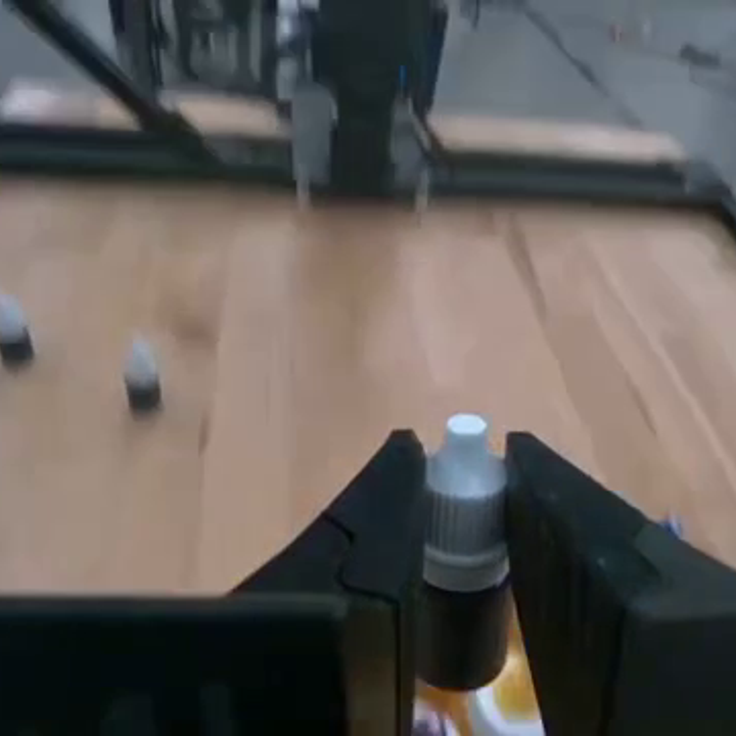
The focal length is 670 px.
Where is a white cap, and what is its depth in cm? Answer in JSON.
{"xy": [465, 565], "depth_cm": 9.6}
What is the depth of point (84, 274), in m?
0.48
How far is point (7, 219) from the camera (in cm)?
52.0
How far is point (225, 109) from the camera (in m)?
0.70
